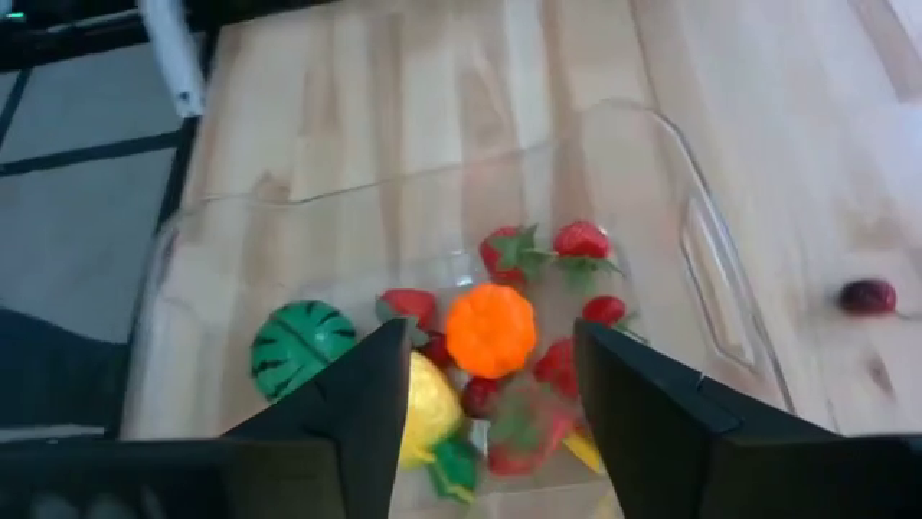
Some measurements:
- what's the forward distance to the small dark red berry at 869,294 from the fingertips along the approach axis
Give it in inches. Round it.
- Approx. 5 inches.
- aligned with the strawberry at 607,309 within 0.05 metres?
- No.
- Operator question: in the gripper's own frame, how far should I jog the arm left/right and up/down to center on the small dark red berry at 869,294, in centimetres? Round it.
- Right: 20 centimetres, down: 5 centimetres.
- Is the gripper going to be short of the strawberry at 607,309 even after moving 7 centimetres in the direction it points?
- Yes.
